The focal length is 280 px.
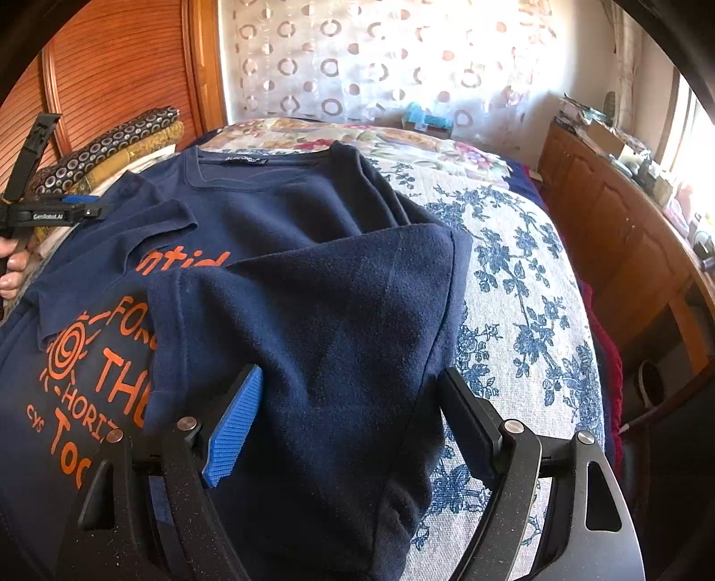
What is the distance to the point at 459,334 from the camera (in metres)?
0.138

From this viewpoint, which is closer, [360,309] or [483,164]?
[360,309]

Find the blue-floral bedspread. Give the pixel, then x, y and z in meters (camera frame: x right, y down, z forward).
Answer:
(514, 277), at (0.111, -0.013, 0.165)

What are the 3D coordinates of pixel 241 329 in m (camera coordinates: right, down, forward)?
(-0.051, 0.015, 0.120)

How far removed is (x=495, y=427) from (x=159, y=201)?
30.4 cm

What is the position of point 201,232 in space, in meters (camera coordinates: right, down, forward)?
(-0.113, -0.048, 0.182)

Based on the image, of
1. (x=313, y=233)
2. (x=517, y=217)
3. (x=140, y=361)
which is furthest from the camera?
(x=517, y=217)

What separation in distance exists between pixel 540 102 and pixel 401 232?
2.082 m

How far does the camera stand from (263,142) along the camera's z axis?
1.007 meters

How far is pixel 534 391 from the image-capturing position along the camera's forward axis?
0.115 metres

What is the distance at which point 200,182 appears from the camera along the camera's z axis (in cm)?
23.3

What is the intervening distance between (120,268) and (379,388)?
20.2 centimetres

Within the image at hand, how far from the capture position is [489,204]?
0.735ft

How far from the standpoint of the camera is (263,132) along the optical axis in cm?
107.3

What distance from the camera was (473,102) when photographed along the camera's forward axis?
4.498ft

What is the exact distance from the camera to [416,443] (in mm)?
91

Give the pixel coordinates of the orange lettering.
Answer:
(110,359)

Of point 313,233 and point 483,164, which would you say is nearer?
point 313,233

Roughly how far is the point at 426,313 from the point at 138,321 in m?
0.165
